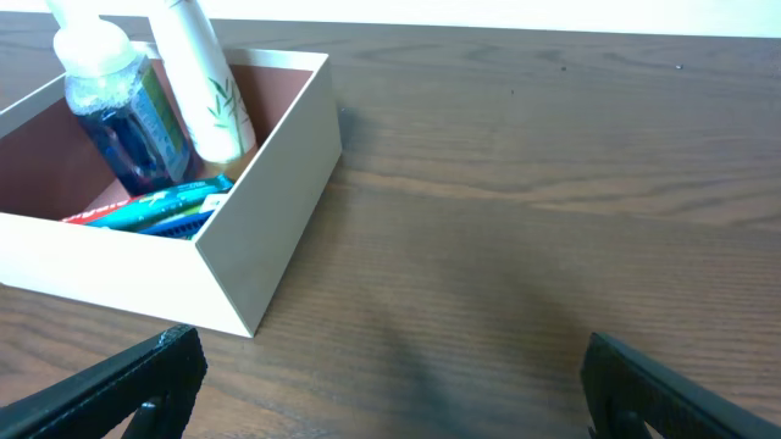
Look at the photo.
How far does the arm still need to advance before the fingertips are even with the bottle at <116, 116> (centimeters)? That'd be 19.0cm.
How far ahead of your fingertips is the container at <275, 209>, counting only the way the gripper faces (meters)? About 0.155m along the axis.
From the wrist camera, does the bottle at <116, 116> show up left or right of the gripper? Should be left.
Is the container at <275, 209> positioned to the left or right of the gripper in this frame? Left, I think.
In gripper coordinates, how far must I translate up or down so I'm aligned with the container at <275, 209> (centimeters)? It's 2.7cm down.
